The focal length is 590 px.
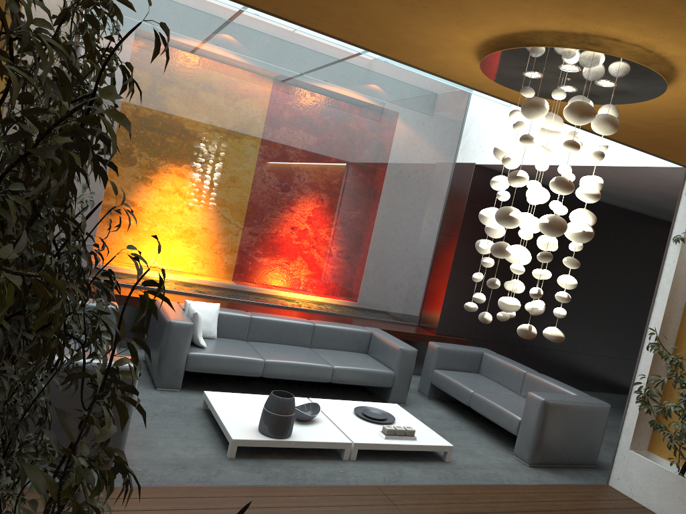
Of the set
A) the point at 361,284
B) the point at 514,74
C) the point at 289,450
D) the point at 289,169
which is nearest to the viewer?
the point at 514,74

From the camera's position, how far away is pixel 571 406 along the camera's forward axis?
5.63 meters

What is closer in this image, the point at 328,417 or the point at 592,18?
the point at 592,18

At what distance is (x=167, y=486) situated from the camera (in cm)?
373

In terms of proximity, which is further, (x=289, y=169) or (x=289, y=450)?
(x=289, y=169)

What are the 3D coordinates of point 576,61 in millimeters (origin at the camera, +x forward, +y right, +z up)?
(3039, 1194, 1002)

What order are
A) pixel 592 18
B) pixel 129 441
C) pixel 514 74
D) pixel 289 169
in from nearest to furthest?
pixel 592 18 → pixel 514 74 → pixel 129 441 → pixel 289 169

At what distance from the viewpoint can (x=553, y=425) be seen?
5.55 meters

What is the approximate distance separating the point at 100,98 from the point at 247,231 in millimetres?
6098

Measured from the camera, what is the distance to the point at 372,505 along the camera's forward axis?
161 inches

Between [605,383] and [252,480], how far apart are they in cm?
761

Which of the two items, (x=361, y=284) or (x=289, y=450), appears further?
(x=361, y=284)

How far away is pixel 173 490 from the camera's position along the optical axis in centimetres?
370

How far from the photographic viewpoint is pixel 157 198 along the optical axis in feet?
22.5

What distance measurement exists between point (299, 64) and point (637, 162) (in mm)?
4009

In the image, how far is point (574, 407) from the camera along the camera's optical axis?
5.65 meters

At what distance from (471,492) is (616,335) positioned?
620 centimetres

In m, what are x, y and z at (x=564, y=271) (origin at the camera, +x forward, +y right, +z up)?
(9.05, 3.37, -0.22)

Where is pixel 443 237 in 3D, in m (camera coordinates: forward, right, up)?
(8.44, 1.43, 0.28)

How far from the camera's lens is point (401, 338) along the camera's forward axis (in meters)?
7.87

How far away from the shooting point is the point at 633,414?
17.7 feet

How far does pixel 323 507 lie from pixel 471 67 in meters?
3.01

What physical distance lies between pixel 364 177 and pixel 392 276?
1455 millimetres
